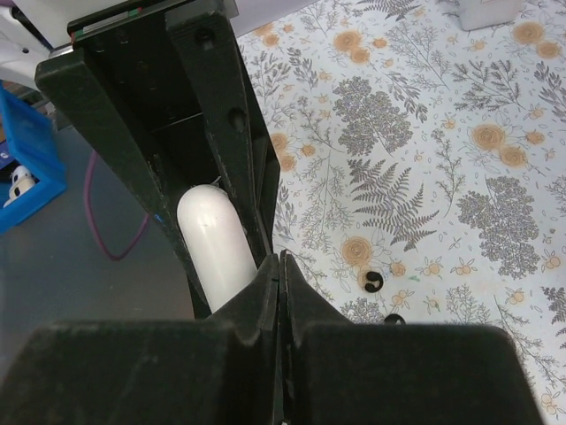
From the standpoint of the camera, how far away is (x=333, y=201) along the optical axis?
0.50 meters

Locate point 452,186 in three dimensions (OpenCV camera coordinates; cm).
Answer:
(22.5, -4.0, 46.1)

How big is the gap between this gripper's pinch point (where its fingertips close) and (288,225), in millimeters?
356

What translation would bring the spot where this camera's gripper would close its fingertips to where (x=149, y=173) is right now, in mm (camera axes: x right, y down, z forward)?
(-57, -38, 2)

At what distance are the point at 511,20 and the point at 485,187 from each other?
0.27 meters

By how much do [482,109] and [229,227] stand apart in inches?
18.87

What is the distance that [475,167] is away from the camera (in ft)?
1.51

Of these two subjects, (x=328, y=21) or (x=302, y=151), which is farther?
(x=328, y=21)

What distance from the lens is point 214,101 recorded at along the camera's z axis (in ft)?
0.47

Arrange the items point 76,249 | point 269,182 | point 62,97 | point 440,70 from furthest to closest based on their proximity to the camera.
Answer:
point 76,249 > point 440,70 > point 269,182 > point 62,97

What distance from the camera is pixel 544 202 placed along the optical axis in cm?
42.4

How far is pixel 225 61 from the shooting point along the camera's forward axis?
0.441 ft

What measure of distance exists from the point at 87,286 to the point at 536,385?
62.8cm

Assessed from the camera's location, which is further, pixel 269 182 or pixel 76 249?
pixel 76 249

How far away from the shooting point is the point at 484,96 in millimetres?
490

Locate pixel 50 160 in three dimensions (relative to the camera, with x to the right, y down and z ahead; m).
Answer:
(-0.432, -0.103, 0.639)

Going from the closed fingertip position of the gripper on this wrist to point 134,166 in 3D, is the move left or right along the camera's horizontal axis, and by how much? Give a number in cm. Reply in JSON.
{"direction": "left", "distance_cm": 6.3}

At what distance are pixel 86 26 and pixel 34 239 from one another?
24.86 inches

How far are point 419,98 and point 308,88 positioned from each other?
17.7cm

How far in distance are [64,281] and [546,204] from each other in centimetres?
72.3

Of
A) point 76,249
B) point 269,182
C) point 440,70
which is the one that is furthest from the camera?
point 76,249

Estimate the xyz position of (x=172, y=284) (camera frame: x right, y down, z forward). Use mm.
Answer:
(-167, 103, 524)

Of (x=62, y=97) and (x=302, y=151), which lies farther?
(x=302, y=151)

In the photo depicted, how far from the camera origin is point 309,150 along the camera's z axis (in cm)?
53.6

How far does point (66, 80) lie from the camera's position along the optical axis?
0.13m

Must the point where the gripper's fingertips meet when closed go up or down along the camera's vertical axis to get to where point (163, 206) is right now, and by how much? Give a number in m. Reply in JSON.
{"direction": "up", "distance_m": 0.023}

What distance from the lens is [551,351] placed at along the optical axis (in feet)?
1.23
